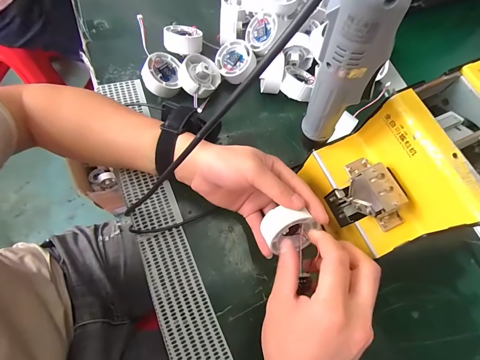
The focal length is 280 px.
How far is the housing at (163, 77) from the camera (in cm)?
37.9
